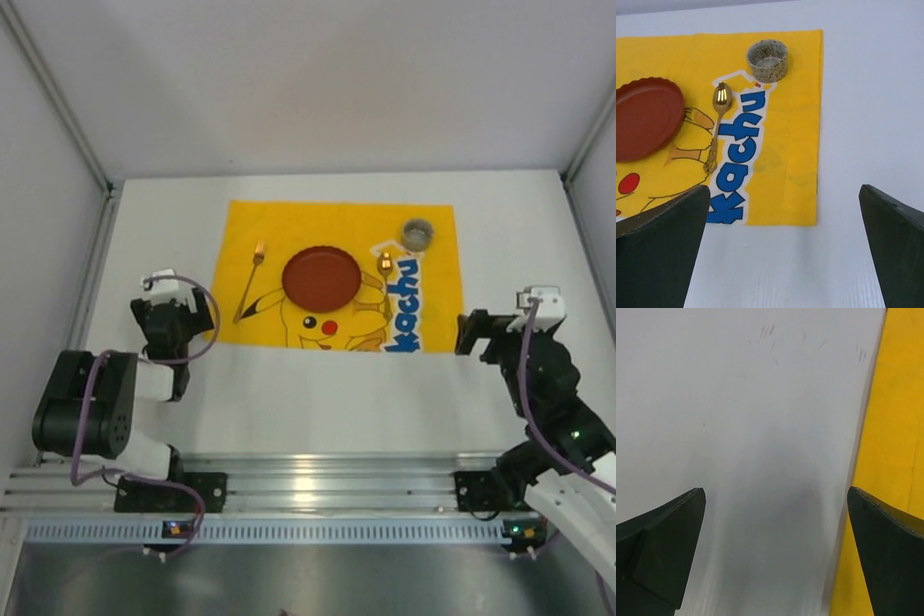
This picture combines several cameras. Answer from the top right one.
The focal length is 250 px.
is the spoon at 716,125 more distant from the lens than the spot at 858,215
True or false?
true
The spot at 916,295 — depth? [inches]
The depth is 3.2 inches.
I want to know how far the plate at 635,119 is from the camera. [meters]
Approximately 0.454 meters.
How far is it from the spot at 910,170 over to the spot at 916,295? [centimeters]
The distance is about 28.6 centimeters.
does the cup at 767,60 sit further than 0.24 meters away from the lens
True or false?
true
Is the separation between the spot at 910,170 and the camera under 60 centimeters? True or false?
true
